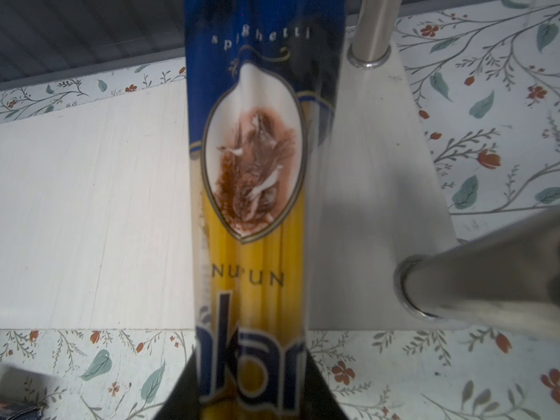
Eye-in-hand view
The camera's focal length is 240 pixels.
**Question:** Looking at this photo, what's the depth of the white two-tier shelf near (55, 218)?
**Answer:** About 18.1 cm from the camera.

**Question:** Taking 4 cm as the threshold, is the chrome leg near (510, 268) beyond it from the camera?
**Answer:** yes

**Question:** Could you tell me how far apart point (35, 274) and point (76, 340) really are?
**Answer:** My estimate is 8.6 cm.

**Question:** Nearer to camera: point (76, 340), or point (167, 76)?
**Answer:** Point (76, 340) is closer.

